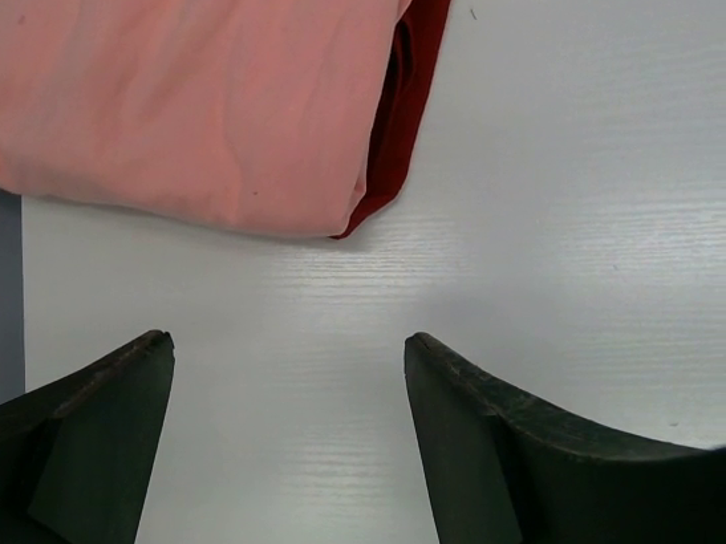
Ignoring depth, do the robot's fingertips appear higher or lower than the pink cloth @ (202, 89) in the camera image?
lower
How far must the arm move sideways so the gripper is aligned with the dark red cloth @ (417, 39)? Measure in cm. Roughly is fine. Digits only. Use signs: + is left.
-6
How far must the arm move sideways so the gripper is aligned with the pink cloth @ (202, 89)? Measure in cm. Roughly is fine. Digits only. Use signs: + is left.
+4
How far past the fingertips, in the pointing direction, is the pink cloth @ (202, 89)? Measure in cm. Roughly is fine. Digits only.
15
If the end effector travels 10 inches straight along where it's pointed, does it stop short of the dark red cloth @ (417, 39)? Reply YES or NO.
NO
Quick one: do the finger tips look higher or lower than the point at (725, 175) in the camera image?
lower
